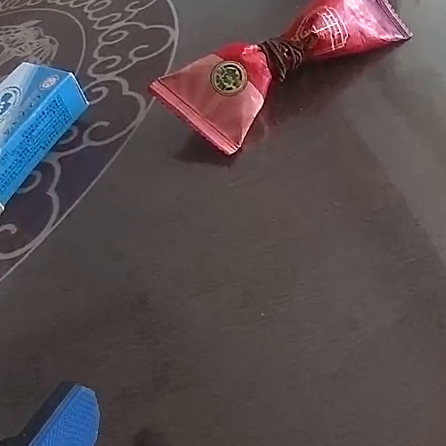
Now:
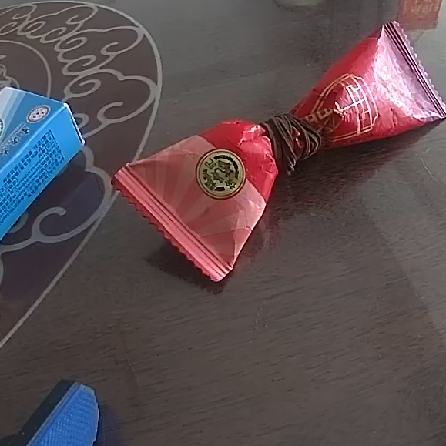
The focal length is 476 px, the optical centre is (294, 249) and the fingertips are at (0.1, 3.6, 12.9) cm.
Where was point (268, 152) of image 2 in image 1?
[263, 62]
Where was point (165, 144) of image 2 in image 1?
[187, 62]
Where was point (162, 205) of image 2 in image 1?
[186, 104]
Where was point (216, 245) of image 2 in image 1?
[227, 130]
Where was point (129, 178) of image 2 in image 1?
[161, 87]
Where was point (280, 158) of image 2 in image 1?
[273, 68]
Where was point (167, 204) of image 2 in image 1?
[190, 103]
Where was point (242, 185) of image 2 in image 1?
[245, 84]
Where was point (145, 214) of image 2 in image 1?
[174, 111]
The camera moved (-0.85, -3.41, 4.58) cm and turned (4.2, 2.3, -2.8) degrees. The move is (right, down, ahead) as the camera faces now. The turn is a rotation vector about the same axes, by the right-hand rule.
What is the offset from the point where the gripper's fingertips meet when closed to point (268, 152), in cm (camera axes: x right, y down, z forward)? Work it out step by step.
In image 1: (263, 62)
Lens distortion: too large to triangulate
Depth ≈ 14.1 cm
Right of the camera = (x - centre x) · depth / focal length = (268 - 294) · 14.1 / 476 = -0.8 cm
Down from the camera = (y - centre y) · depth / focal length = (152 - 249) · 14.1 / 476 = -2.9 cm
From the fingertips = (right, down, depth) - fingertips = (-0.8, -2.9, 14.1) - (0.1, 3.6, 12.9) = (-0.9, -6.5, 1.2) cm
If I closed now, would that point be between the fingertips? no
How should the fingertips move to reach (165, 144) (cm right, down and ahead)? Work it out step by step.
In image 1: (187, 62)
Lens distortion: too large to triangulate
Depth ≈ 17.5 cm
Right of the camera ≈ -5.0 cm
Down from the camera ≈ -4.1 cm
From the fingertips = (right, down, depth) - fingertips = (-5.0, -4.1, 17.5) - (0.1, 3.6, 12.9) = (-5.1, -7.7, 4.6) cm
If I closed now, would that point be between the fingertips? no
